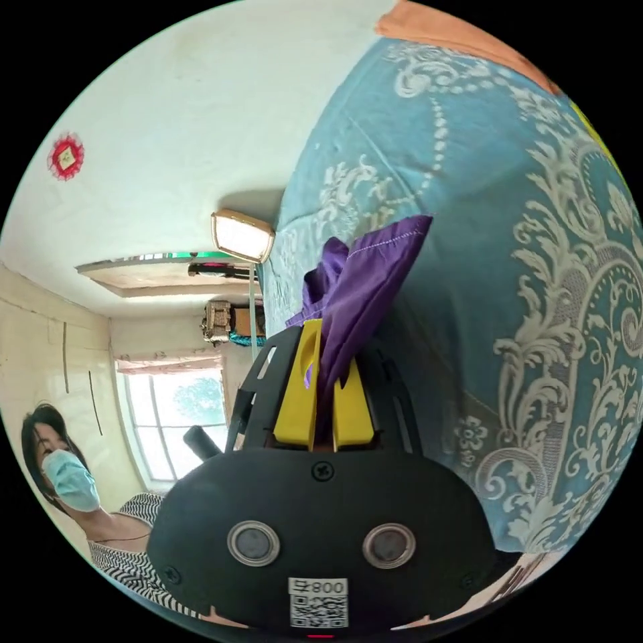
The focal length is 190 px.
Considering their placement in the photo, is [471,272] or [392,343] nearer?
[471,272]

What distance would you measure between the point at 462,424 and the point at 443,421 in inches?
1.01

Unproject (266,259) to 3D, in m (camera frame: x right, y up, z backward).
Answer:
(-0.400, 0.475, -1.208)

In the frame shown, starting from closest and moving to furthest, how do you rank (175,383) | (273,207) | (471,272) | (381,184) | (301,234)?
(471,272) < (381,184) < (301,234) < (273,207) < (175,383)

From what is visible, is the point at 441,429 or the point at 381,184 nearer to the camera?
the point at 441,429

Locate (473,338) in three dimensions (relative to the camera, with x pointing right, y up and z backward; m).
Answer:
(0.153, -0.010, -0.155)

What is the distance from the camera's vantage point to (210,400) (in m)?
3.344

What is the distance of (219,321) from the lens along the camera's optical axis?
99.15 inches

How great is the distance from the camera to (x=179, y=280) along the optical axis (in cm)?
181.3

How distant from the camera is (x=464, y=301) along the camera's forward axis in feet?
0.533

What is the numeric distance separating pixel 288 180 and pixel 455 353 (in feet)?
3.201

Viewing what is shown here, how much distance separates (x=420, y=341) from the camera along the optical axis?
21.8 centimetres

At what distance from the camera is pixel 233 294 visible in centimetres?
241.4

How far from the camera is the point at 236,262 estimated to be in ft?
4.643

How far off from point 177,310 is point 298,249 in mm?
3297

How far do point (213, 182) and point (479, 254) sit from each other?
3.471 feet

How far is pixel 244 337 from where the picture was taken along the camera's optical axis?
2880 millimetres
